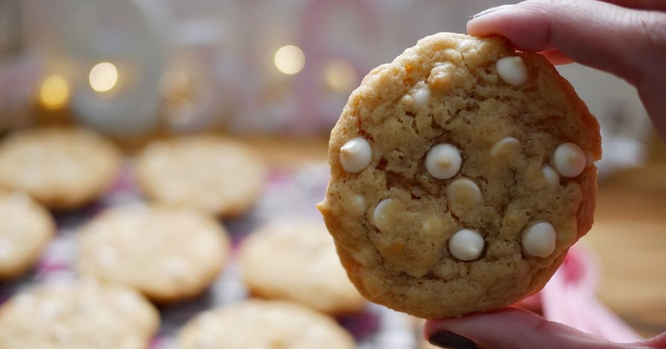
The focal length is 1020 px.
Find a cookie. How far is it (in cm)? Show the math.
Location: (459, 176)
Edges: (372, 300), (543, 59)
Apparent size = √((543 − 372)² + (300 − 59)²) = 296 px
Actual size ≈ 7.6 cm
Distance = focal length × actual size / apparent size = 1020 × 7.6 / 296 = 26.2 cm
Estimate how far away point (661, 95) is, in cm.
24.0
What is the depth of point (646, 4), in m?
0.250
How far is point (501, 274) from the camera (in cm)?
26.3
